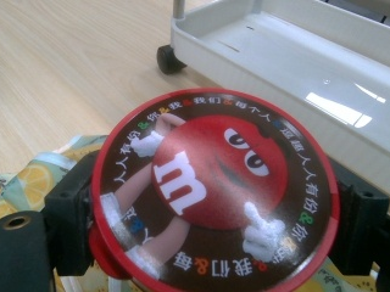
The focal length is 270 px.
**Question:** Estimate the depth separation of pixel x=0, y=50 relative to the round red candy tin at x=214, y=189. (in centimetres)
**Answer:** 27.3

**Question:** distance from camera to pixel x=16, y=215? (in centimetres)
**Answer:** 6.3

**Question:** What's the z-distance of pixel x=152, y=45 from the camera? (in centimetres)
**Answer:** 38.8

